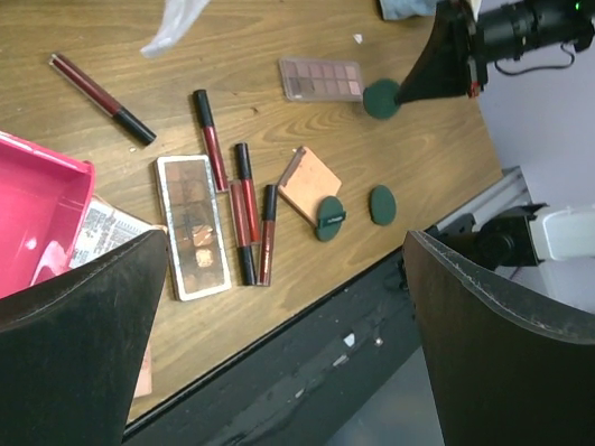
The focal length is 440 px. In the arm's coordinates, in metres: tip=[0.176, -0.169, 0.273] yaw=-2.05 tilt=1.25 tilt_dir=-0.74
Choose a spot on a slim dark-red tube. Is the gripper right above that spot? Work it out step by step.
Slim dark-red tube: at (208, 131)
Where the gripper would land: (95, 278)
Error right in the picture ≈ 0.084 m
Error up in the picture ≈ 0.143 m
Picture right, in the arm's axes = (cos(yaw), sin(yaw)) = (cos(-2.05), sin(-2.05)) = (-0.461, -0.887)
Picture up, in the arm's axes = (-sin(yaw), cos(yaw)) = (0.887, -0.461)
Move = error right * picture right + error up * picture up = 0.084 * (-0.461, -0.887) + 0.143 * (0.887, -0.461) = (0.088, -0.140) m
Goal = tip + move = (0.176, -0.169) + (0.088, -0.140) = (0.264, -0.309) m
Distance to move = sqrt(0.088^2 + (-0.140)^2) = 0.165 m
Lined up (within 0.02 m)? 0.165 >= 0.02, so no
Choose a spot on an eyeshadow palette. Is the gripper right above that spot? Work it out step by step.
Eyeshadow palette: at (189, 205)
Where the gripper would land: (95, 278)
Error right in the picture ≈ 0.071 m
Error up in the picture ≈ 0.069 m
Picture right, in the arm's axes = (cos(yaw), sin(yaw)) = (cos(-2.05), sin(-2.05)) = (-0.461, -0.887)
Picture up, in the arm's axes = (-sin(yaw), cos(yaw)) = (0.887, -0.461)
Move = error right * picture right + error up * picture up = 0.071 * (-0.461, -0.887) + 0.069 * (0.887, -0.461) = (0.028, -0.095) m
Goal = tip + move = (0.176, -0.169) + (0.028, -0.095) = (0.204, -0.264) m
Distance to move = sqrt(0.028^2 + (-0.095)^2) = 0.099 m
Lined up (within 0.02 m)? 0.099 >= 0.02, so no
